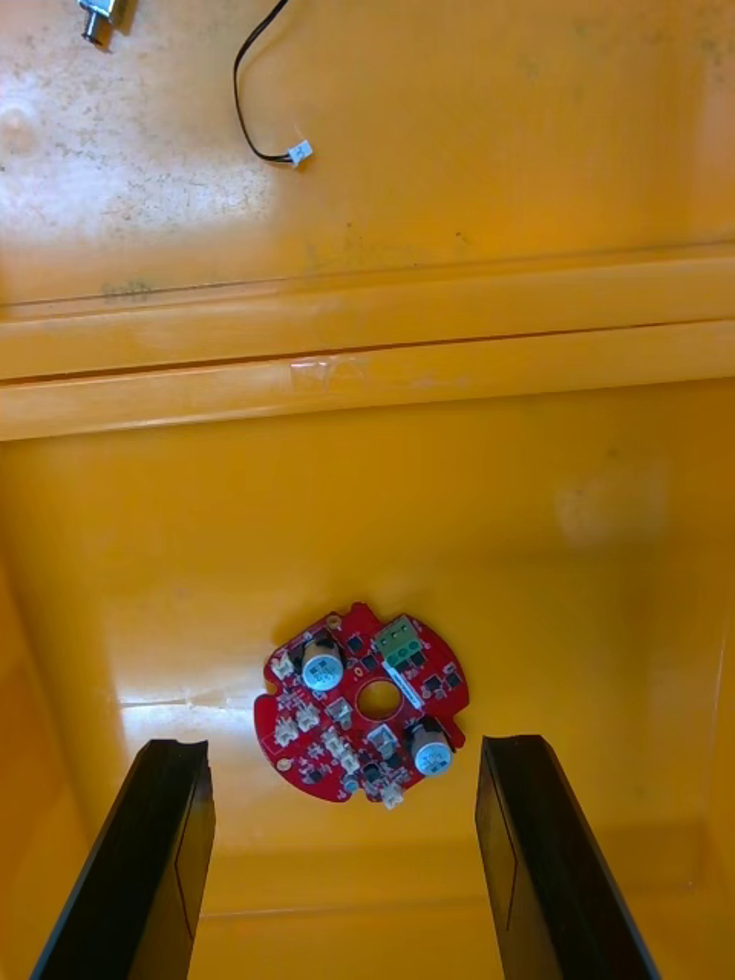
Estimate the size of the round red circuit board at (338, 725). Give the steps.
Real size ≈ 9.1 cm
Edges: (276, 769), (451, 647)
Apparent size = √((451 - 276)² + (769 - 647)²) = 213 px
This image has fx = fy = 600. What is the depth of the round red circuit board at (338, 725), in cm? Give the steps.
Depth = focal length · real size / apparent size = 600 · 9.1 / 213 = 25.6 cm
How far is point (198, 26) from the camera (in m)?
0.189
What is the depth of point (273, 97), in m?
0.195
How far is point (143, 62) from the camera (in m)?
0.192
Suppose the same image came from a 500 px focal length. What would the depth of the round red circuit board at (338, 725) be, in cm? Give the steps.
Depth = focal length · real size / apparent size = 500 · 9.1 / 213 = 21.4 cm
